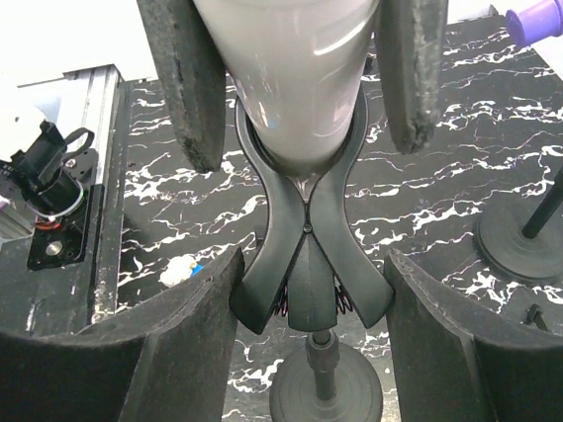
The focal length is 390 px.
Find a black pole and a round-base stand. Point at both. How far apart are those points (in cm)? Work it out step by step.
Black pole: at (544, 214), depth ≈ 41.2 cm
Round-base stand: at (350, 415), depth ≈ 35.8 cm
Gap across the image ≈ 28.2 cm
Depth gap = 41.2 - 35.8 = 5.4 cm
Distance = √(gap across the image² + depth gap²) = √(28.2² + 5.4²) = 28.7 cm
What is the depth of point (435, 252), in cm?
47.0
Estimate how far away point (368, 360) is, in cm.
40.4
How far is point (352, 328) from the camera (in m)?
0.43
